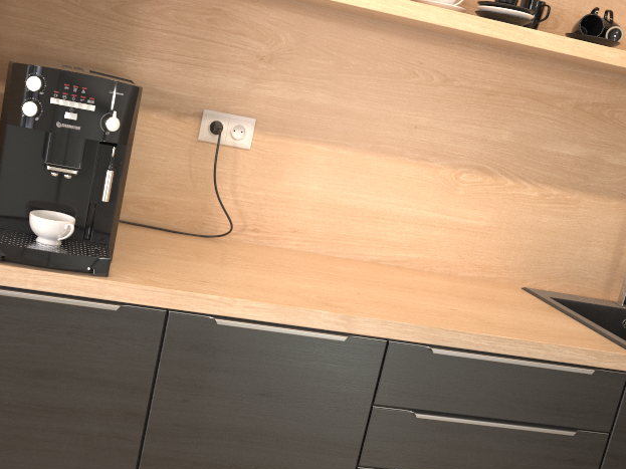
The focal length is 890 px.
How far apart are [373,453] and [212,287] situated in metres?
0.54

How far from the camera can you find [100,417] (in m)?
1.85

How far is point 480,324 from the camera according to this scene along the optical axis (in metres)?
2.14

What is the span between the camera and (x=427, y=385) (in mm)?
2048

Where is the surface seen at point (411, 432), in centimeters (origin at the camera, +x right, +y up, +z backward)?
(22, -45, -207)

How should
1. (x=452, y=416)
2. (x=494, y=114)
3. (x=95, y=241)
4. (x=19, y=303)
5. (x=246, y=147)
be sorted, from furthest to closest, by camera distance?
(x=494, y=114)
(x=246, y=147)
(x=452, y=416)
(x=95, y=241)
(x=19, y=303)

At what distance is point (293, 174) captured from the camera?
2.47 meters

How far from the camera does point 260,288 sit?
6.59 ft

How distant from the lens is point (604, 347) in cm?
219

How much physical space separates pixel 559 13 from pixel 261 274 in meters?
1.16

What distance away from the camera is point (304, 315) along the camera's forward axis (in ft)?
6.33

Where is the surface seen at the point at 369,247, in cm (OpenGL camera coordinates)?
(16, -4, -258)

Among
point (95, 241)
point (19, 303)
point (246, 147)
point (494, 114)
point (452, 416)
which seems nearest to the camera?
point (19, 303)

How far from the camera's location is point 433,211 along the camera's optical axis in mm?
2605

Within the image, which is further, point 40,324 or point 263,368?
point 263,368

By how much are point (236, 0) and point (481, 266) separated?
1.06m

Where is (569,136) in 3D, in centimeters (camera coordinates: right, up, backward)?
(74, 29, -267)

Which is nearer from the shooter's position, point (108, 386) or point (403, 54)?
point (108, 386)

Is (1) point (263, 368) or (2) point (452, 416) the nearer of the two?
(1) point (263, 368)

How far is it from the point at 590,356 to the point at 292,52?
1.07 metres

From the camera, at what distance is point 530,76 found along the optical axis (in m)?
2.59

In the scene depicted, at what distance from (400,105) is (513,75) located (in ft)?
1.13

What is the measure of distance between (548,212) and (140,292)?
54.7 inches
